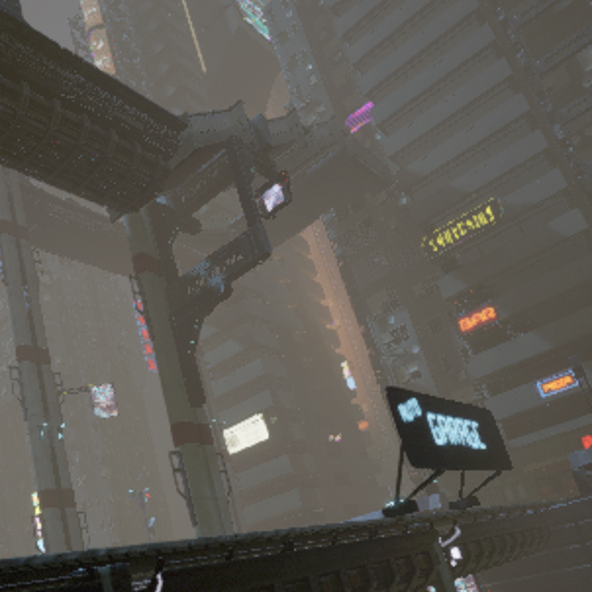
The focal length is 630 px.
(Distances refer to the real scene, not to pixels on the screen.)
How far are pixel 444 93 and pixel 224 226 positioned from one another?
18.1 meters

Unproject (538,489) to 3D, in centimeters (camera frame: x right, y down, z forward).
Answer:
(1552, 1296, 4298)

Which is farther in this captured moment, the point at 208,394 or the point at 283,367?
the point at 283,367

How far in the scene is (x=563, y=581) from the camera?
1160 inches

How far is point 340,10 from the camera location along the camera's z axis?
188 ft

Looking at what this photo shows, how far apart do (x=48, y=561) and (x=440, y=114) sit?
1857 inches

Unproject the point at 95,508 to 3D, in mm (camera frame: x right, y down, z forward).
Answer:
(-23248, 24553, 67060)

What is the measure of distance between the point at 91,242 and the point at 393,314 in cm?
2471

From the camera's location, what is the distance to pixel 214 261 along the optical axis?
98.2 ft

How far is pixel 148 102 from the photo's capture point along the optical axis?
25.8 meters

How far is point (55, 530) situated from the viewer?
3089 cm

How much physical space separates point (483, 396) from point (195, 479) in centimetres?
2627

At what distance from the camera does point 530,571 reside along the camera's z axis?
30.2 m

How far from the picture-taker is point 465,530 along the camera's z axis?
2109 centimetres

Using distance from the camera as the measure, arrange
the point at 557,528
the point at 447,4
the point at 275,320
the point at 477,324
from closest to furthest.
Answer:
the point at 557,528
the point at 477,324
the point at 447,4
the point at 275,320

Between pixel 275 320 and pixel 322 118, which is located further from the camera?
pixel 275 320

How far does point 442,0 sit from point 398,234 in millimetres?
16177

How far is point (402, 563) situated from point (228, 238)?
3844cm

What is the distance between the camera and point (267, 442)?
174 ft

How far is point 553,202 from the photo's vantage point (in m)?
44.5

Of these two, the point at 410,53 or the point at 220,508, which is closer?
the point at 220,508

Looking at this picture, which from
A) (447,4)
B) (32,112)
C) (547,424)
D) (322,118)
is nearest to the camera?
(32,112)

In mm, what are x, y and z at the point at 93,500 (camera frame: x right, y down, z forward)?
(-23590, 23747, 67476)
